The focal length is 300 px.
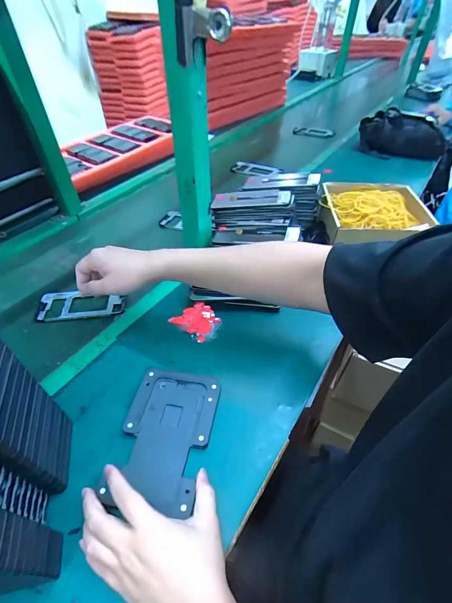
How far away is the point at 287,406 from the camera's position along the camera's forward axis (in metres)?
0.40

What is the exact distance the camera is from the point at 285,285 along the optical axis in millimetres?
424

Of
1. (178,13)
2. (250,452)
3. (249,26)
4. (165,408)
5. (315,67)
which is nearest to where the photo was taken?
(250,452)

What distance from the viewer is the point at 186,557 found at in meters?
0.22

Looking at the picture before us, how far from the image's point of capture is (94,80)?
2293 mm

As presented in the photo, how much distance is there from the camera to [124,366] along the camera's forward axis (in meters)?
0.45

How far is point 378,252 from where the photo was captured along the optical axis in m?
0.34

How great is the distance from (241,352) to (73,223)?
0.59 m

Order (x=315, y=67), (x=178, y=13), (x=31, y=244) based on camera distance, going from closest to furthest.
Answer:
1. (x=178, y=13)
2. (x=31, y=244)
3. (x=315, y=67)

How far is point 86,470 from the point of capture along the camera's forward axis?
0.32 meters

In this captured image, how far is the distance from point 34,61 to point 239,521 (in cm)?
266.2

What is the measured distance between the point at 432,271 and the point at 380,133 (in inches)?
41.77

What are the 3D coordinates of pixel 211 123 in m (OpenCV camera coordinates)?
(-0.061, -0.635, 1.350)

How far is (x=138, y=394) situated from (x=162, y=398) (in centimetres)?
3.4

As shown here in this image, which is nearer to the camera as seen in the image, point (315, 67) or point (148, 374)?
point (148, 374)

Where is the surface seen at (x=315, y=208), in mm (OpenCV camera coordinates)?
(187, -173, 699)

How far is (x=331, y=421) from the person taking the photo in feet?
2.29

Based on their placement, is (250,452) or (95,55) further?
(95,55)

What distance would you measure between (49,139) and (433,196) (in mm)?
1441

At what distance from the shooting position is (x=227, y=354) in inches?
18.75

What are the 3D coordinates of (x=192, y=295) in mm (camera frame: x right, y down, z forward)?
(-61, 5, 544)

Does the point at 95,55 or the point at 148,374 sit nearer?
the point at 148,374

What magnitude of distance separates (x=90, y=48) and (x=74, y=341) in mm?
2359
